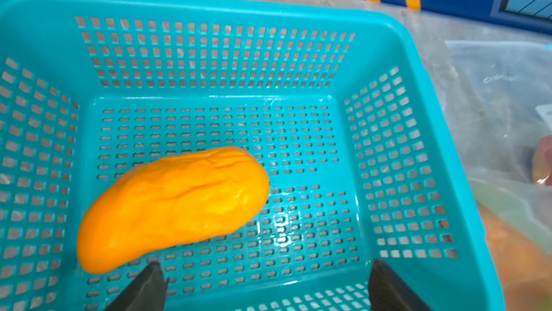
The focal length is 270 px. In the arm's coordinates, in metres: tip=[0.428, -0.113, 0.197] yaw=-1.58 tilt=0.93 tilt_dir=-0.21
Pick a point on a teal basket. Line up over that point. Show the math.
Teal basket: at (96, 82)
Spot straight below the gripper: (220, 262)
Gap right in the picture: about -0.133 m
Gap up in the picture: about 0.149 m
Picture right, in the arm's axes = (cos(yaw), sin(yaw)) = (cos(-1.58), sin(-1.58)) = (-0.009, -1.000)
Picture up, in the arm's axes = (-sin(yaw), cos(yaw)) = (1.000, -0.009)
Move = gap right * picture right + gap up * picture up = -0.133 * (-0.009, -1.000) + 0.149 * (1.000, -0.009) = (0.150, 0.132) m
New position = tip + move = (0.428, -0.113) + (0.150, 0.132) = (0.578, 0.019) m
Length of the move = sqrt(0.150^2 + 0.132^2) = 0.200 m
Already lined up (within 0.02 m)? 0.200 >= 0.02, so no
